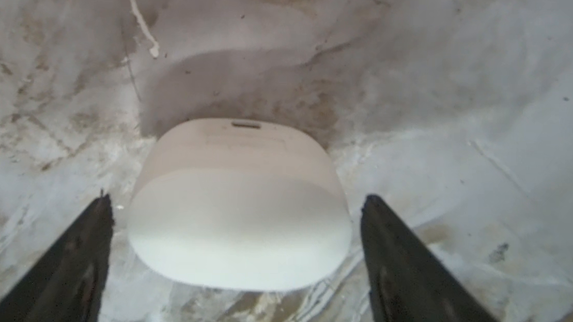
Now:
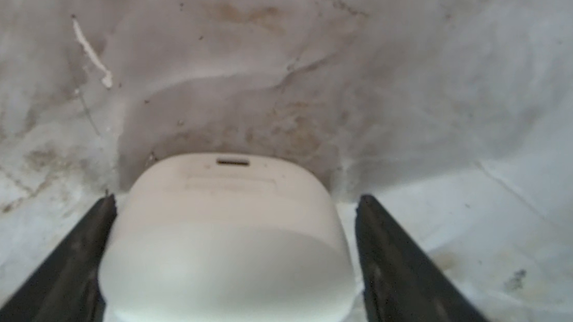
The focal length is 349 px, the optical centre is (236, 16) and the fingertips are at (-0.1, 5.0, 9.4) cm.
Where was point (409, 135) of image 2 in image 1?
[417, 115]
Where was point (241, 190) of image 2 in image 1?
[254, 147]
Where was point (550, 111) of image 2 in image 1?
[537, 99]
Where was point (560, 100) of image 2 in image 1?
[547, 90]
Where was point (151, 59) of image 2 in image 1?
[196, 33]
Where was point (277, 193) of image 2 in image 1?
[286, 151]
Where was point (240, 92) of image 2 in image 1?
[272, 68]
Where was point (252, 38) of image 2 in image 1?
[288, 20]
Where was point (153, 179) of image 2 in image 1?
[177, 136]
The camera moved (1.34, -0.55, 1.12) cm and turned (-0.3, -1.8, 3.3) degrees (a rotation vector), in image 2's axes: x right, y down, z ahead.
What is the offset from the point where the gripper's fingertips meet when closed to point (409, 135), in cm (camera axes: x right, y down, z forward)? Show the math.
In image 1: (417, 115)
Lens distortion: small
Corrected for the turn = (417, 115) rotated by (0.3, 1.8, -3.3) degrees = (436, 104)
Parallax in y = 104 - 135 = -31 px
Pixels from centre = 104 - 16 = 88 px
Depth = (focal length * move down - pixels from centre * move ahead) / parallax = (349 * (-0.55) - 88 * 1.12) / (-31) = (-191.95 - 98.56) / (-31) = -290.51 / (-31) = 9.4 cm
Right of the camera ~ 4.7 cm
Down from the camera ~ 3.0 cm
From the fingertips = (right, down, depth) - fingertips = (4.7, 3.0, 9.4) - (-0.1, 5.0, 9.4) = (4.8, -2.0, 0.0) cm
Between the fingers? no
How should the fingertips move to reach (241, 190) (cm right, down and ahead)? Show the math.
In image 1: (254, 147)
Lens distortion: small
Corrected for the turn = (254, 147) rotated by (0.3, 1.8, -3.3) degrees = (272, 144)
Parallax in y = 144 - 190 = -46 px
Pixels from centre = 144 - 16 = 128 px
Depth = (focal length * move down - pixels from centre * move ahead) / parallax = (349 * (-0.55) - 128 * 1.12) / (-46) = (-191.95 - 143.36) / (-46) = -335.31 / (-46) = 7.3 cm
Right of the camera ~ 0.1 cm
Down from the camera ~ 3.4 cm
From the fingertips = (right, down, depth) - fingertips = (0.1, 3.4, 7.3) - (-0.1, 5.0, 9.4) = (0.2, -1.6, -2.1) cm
Between the fingers? no
